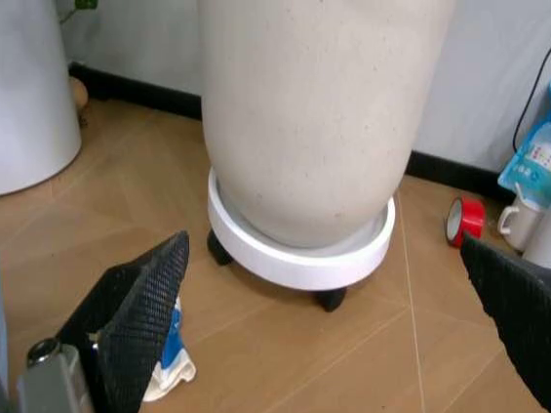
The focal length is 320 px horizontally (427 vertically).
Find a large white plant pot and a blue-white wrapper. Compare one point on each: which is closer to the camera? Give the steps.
Large white plant pot: at (313, 128), depth ≈ 42.1 cm
Blue-white wrapper: at (171, 354), depth ≈ 47.1 cm
Compare the depths: 42.1 < 47.1
Closer: large white plant pot
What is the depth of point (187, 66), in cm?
100.1
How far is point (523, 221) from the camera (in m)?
0.782
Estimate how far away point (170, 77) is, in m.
1.028
